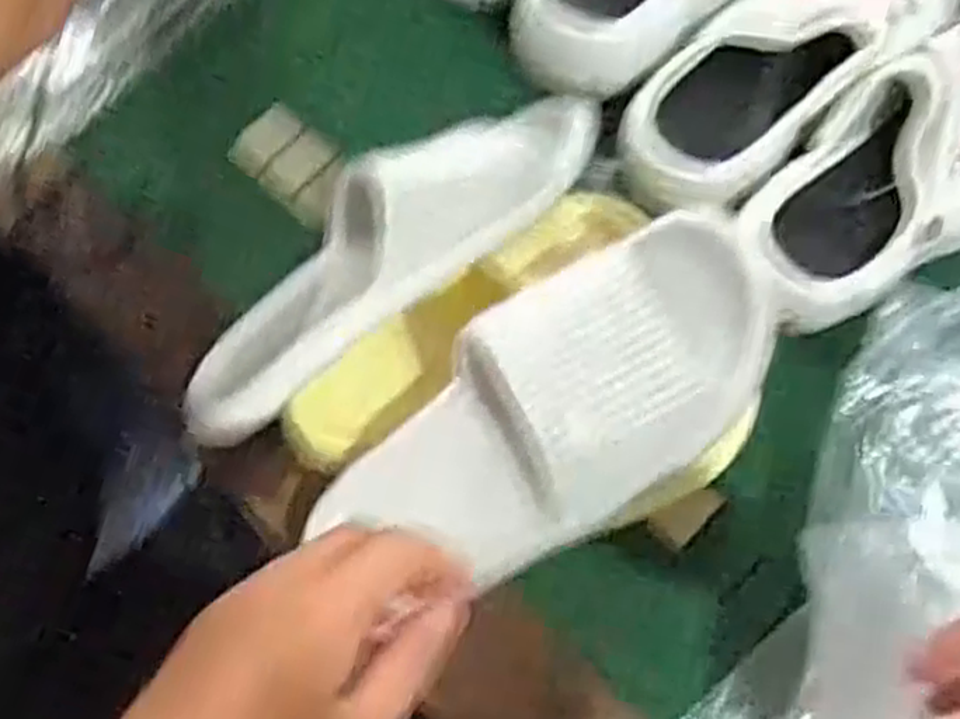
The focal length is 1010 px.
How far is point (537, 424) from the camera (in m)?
0.482
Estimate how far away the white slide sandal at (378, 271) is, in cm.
58.2
